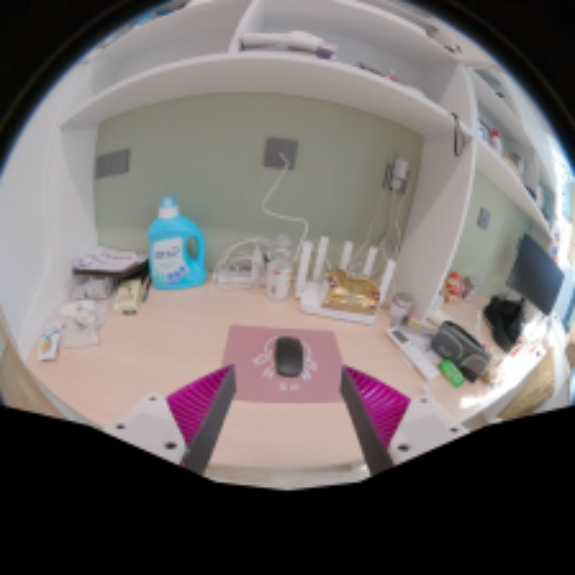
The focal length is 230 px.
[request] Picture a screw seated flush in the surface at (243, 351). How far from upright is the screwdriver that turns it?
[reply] roughly 0°
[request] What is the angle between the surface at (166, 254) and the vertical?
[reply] roughly 3°
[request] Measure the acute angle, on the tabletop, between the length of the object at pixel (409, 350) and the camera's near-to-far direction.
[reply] roughly 28°
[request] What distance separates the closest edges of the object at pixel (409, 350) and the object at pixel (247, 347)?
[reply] roughly 155 mm
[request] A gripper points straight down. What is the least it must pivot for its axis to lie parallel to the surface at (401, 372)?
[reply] roughly 90°
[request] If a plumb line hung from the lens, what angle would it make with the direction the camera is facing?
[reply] roughly 59°
